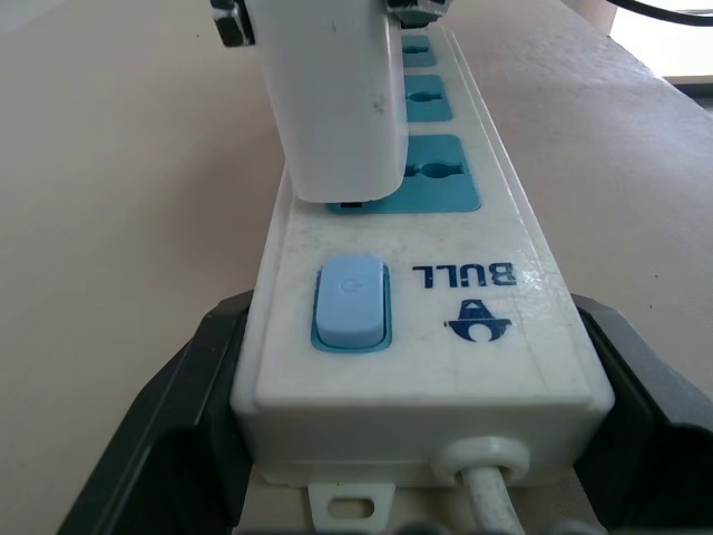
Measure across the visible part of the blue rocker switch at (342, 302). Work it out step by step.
Physical size ≈ 1.1 cm
Opposite edges: (315, 302), (384, 302)
Size in pixels = 384 - 315 = 69 px
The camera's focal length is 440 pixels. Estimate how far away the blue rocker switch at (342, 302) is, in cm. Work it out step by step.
Distance = focal length × physical size / size in pixels = 440 × 1.1 / 69 = 7.0 cm
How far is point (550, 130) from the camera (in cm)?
18.5
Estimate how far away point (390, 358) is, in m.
0.069
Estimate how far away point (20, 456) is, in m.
0.089
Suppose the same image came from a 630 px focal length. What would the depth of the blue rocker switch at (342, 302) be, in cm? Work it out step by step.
Distance = focal length × physical size / size in pixels = 630 × 1.1 / 69 = 10.0 cm
